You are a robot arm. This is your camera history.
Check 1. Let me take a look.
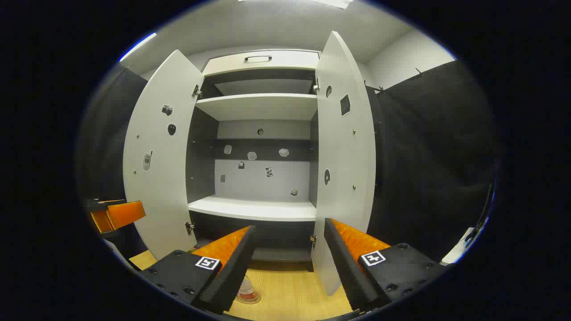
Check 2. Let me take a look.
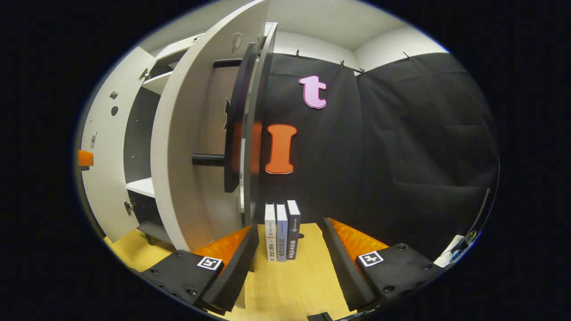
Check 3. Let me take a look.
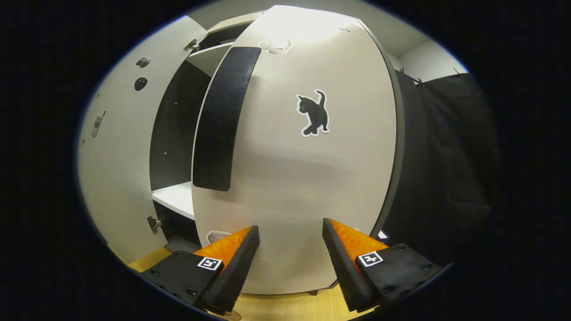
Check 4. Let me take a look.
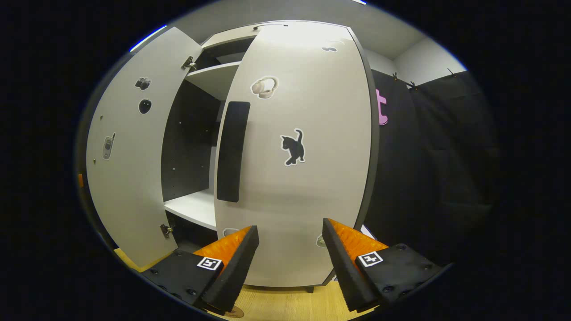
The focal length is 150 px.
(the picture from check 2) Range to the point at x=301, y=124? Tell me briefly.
Close to 82.6 cm.

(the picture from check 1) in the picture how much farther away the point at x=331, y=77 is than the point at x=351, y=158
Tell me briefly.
6.8 cm, approximately.

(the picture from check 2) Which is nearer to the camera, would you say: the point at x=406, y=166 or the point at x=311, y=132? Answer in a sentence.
The closer one is the point at x=406, y=166.

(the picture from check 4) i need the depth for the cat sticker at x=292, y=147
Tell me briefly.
Approximately 18.9 cm.

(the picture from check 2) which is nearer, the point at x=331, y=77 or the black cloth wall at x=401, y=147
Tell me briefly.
Should be the black cloth wall at x=401, y=147.

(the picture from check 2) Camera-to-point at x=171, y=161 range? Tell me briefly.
6.8 cm or so.

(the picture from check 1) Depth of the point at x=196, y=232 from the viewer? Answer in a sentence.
Its depth is about 43.5 cm.

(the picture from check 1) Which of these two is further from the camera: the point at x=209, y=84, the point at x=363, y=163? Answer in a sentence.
The point at x=209, y=84 is the more distant one.

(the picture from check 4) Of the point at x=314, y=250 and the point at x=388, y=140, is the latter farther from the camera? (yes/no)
yes

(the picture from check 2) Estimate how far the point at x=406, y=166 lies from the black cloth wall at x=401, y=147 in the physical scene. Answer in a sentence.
I get 12.6 cm.

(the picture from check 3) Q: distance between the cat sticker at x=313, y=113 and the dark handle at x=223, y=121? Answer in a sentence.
My estimate is 8.8 cm.

